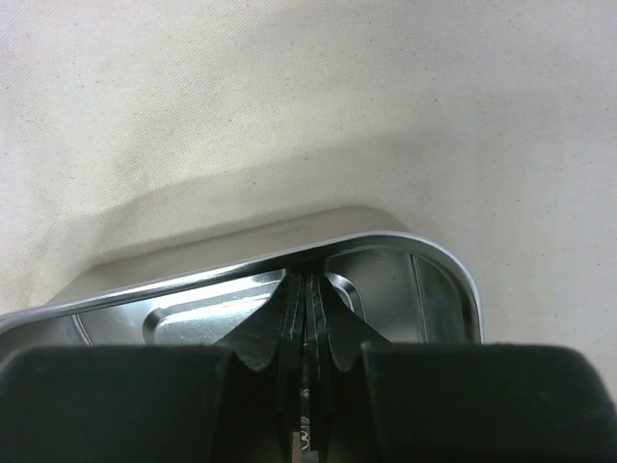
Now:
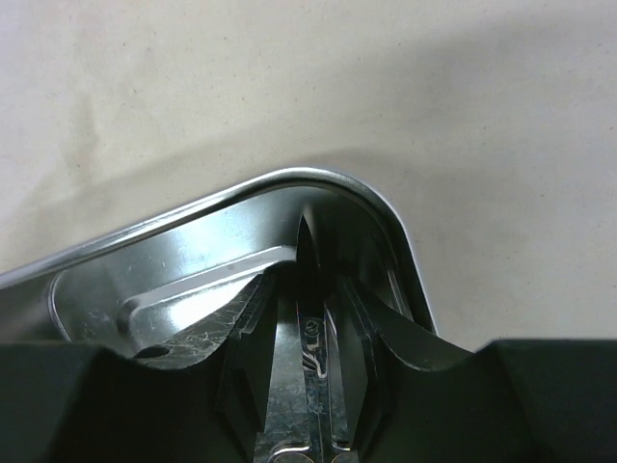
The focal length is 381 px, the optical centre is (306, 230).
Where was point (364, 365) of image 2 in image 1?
on the gripper
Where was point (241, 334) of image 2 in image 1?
on the gripper
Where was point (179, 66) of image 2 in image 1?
out of view
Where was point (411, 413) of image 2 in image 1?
on the gripper
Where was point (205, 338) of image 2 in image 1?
on the gripper
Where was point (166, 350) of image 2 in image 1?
on the gripper
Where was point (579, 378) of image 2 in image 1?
on the gripper
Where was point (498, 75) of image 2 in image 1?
out of view
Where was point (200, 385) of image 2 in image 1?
on the gripper
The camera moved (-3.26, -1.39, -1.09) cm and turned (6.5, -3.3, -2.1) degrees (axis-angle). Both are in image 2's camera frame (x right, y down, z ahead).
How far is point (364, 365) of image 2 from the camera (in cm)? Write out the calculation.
Match in image 1: it moves with the camera, so can't triangulate
Estimated depth ≈ 8.4 cm
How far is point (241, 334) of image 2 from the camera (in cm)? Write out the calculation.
Match in image 1: it moves with the camera, so can't triangulate
Estimated depth ≈ 8.6 cm
